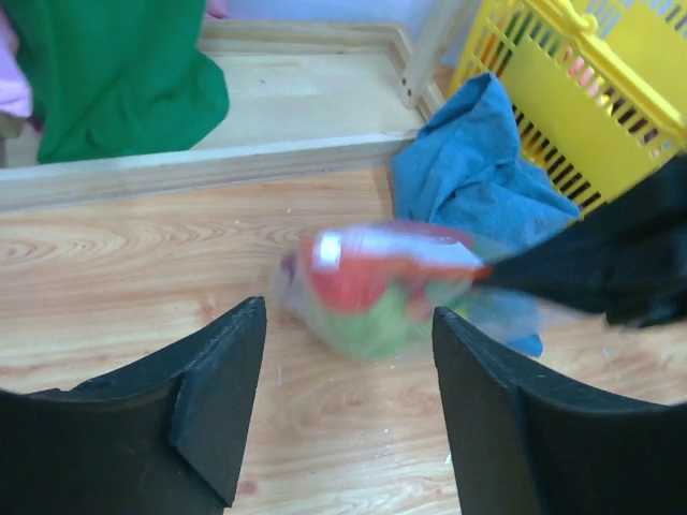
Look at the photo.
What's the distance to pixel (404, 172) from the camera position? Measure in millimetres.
523 mm.
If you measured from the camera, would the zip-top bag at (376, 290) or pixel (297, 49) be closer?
The zip-top bag at (376, 290).
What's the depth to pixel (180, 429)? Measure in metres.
0.080 m.
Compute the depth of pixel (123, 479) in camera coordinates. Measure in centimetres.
6.3 cm.
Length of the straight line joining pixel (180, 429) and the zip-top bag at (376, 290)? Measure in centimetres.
21.3 cm.
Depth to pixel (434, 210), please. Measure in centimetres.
46.3 cm.
